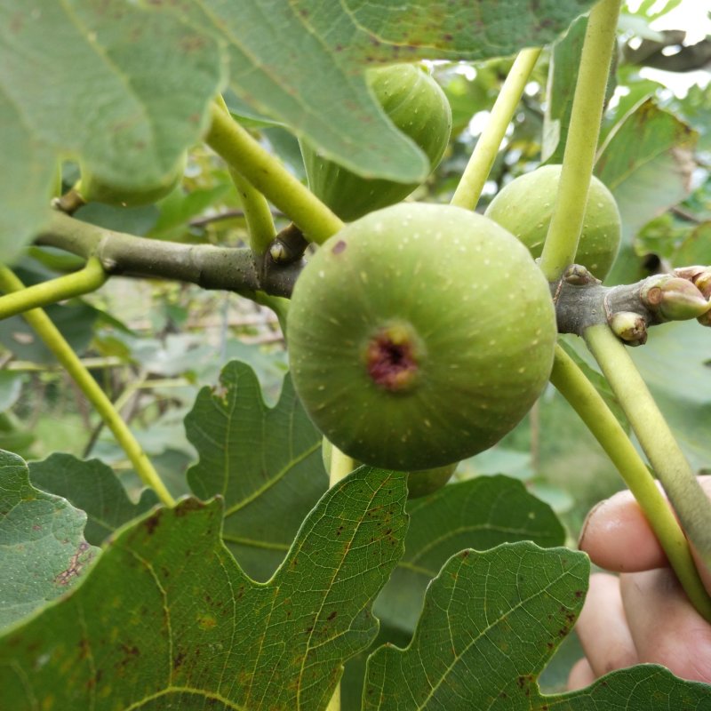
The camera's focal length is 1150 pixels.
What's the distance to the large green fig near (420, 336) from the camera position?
Approximately 0.200 m

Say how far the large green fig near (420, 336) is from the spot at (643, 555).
Approximately 0.117 m

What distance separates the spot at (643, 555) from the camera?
Approximately 0.286 m

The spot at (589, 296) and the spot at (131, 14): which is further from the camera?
The spot at (589, 296)

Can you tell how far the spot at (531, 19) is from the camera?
Approximately 0.203 m

